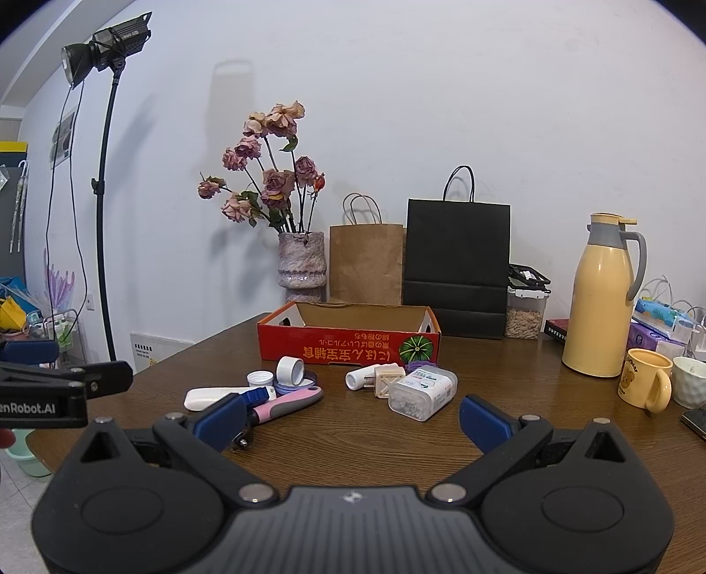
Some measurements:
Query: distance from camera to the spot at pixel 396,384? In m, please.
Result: roughly 0.432 m
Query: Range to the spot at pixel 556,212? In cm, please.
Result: roughly 75.3 cm
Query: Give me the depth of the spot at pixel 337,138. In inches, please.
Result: roughly 33.9 in
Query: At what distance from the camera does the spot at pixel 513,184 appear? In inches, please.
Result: roughly 30.3 in
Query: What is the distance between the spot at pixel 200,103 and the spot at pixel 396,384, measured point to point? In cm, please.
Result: roughly 120.4 cm
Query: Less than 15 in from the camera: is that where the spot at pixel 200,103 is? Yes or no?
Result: no
